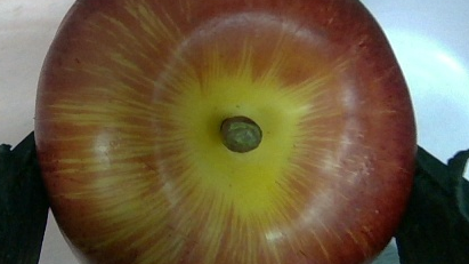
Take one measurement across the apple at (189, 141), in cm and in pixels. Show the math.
Physical size: about 6.7 cm
Edges: (45, 180), (406, 84)
Apparent size = sqrt((406 - 45)^2 + (180 - 84)^2) = 374 px
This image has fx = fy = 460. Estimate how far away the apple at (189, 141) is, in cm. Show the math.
Distance from the camera = focal length * physical size / apparent size = 460 * 6.7 / 374 = 8.2 cm
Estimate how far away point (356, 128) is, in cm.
7.7
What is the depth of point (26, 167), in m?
0.084
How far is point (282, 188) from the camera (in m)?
0.075
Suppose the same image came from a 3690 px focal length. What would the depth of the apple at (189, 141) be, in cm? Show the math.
Distance from the camera = focal length * physical size / apparent size = 3690 * 6.7 / 374 = 66.1 cm
